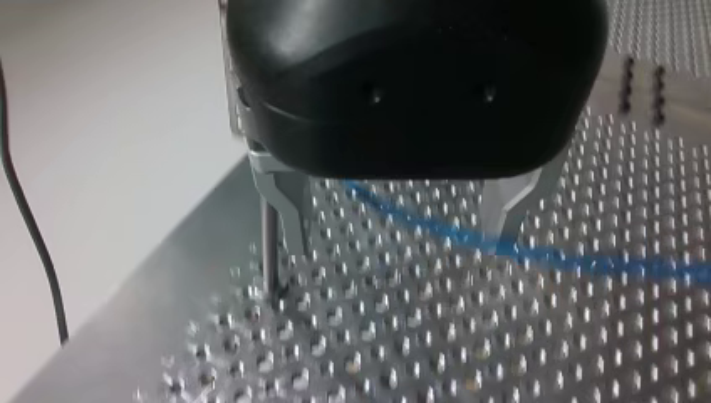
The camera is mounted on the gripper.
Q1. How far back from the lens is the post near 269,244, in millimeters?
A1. 258 mm.

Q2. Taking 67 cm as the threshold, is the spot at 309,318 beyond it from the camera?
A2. No.

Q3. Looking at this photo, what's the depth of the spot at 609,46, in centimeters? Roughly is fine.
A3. 54 cm.

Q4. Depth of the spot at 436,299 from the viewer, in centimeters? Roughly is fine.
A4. 30 cm.

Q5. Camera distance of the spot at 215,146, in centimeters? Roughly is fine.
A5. 41 cm.

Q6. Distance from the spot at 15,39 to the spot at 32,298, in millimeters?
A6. 326 mm.

